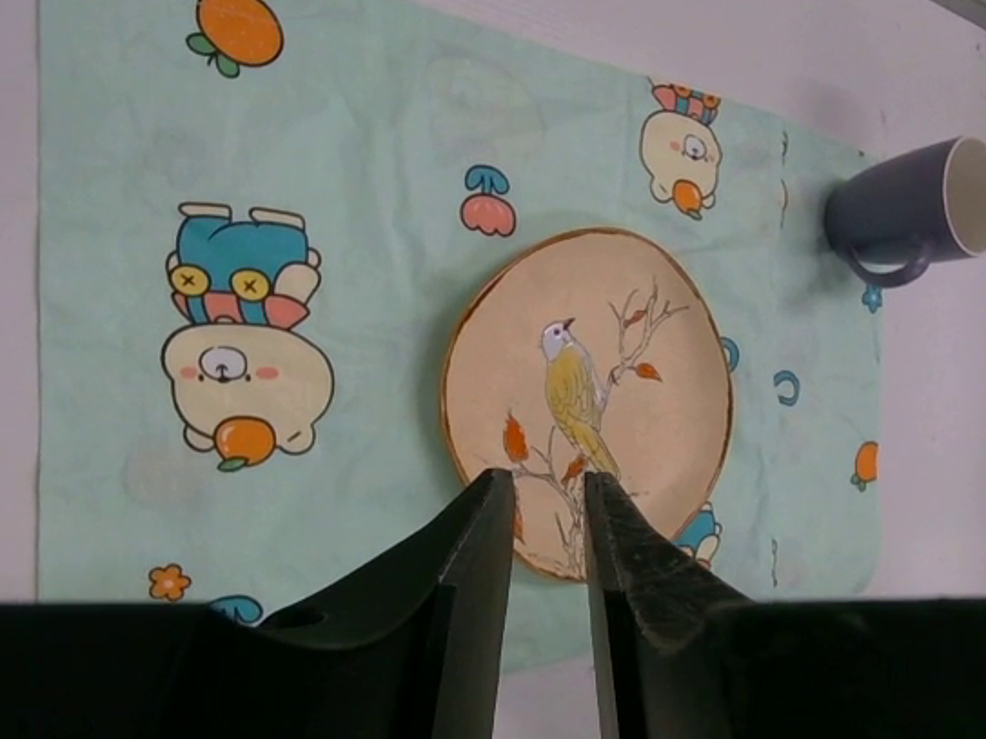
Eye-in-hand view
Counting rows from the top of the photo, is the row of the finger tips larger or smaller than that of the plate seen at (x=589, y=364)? larger
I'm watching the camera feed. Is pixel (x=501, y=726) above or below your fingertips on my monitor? below
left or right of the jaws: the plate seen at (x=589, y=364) right
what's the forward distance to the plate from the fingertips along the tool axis 20.1 cm
